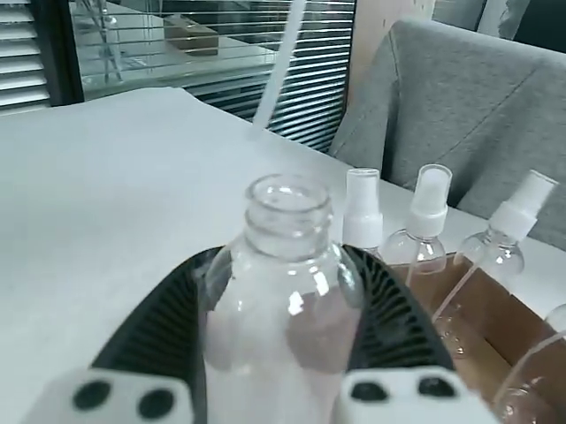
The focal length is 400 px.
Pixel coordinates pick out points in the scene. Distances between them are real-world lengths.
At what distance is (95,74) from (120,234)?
48.5cm

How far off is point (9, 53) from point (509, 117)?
0.689 m

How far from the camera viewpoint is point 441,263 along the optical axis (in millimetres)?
255

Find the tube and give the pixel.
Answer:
(279, 62)

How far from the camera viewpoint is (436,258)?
250 mm

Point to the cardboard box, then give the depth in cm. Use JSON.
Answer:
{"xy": [495, 305], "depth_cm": 28.1}

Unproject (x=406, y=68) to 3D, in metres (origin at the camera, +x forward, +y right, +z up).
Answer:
(0.492, 0.142, 0.177)

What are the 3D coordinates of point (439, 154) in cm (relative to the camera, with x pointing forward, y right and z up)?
(48.8, 18.2, 7.1)

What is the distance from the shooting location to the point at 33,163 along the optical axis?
520 mm

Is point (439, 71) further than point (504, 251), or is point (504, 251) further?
point (439, 71)

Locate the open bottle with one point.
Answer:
[281,309]

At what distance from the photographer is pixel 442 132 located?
476 millimetres

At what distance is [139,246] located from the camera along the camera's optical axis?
1.313ft

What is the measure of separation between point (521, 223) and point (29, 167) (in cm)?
54.6

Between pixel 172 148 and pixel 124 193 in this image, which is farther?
pixel 172 148

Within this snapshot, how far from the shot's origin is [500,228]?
10.00 inches

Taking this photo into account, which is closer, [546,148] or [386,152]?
[546,148]

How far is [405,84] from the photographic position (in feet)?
1.633

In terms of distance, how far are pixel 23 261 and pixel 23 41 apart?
0.429 metres

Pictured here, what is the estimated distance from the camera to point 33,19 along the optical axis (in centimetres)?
60.2
